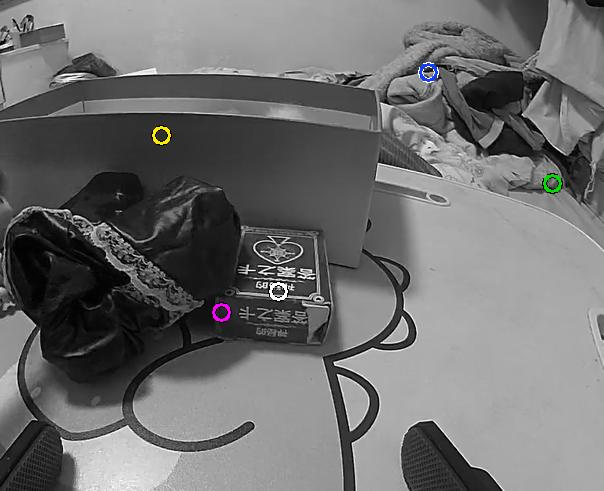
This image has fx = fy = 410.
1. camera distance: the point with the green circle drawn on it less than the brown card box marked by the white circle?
No
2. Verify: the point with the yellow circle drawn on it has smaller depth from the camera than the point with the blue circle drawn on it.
Yes
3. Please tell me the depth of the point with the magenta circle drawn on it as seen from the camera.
From where the picture was taken, the point with the magenta circle drawn on it is about 5.5 in away.
